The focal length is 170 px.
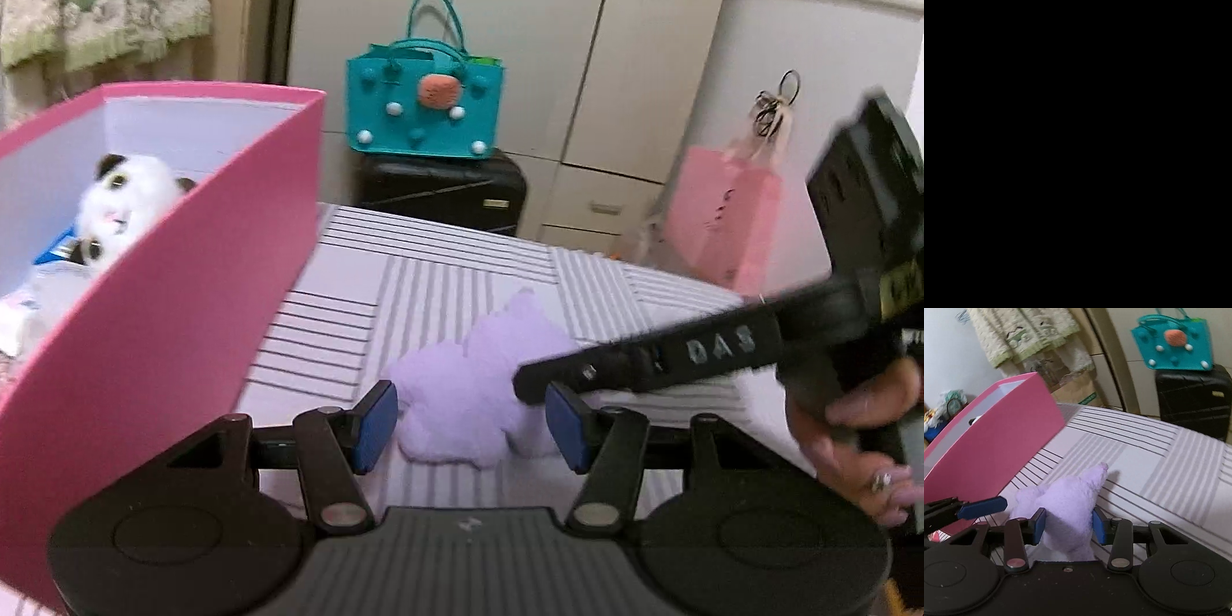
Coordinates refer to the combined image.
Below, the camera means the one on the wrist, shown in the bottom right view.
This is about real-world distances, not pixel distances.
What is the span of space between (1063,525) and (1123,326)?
0.938m

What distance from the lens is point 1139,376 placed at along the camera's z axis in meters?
0.867

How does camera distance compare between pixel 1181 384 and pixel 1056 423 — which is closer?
pixel 1056 423

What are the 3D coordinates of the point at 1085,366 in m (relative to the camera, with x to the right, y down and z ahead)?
(0.054, -0.644, 1.068)

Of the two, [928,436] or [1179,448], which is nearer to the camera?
[1179,448]

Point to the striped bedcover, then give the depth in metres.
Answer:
(1177, 474), 0.171 metres

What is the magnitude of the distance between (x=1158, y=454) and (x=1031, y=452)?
19.0 centimetres

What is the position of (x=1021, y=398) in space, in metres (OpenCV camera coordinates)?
(-0.081, -0.094, 0.237)

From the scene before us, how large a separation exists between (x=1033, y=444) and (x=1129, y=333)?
0.813m

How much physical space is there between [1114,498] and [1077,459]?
83 millimetres

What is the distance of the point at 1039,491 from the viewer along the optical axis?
175 millimetres

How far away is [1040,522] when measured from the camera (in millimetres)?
118

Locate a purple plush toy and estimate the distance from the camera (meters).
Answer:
[1070,509], 0.138 meters

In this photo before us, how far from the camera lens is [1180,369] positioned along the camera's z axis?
547mm

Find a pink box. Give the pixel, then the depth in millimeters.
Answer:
[999, 440], 235 millimeters

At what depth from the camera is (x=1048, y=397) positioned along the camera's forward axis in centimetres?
27.1

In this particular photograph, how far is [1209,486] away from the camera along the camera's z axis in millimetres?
145

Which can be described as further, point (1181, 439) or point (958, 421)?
point (958, 421)

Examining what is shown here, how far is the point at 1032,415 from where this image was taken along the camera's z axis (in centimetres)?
26.1

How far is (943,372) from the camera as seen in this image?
0.948 meters
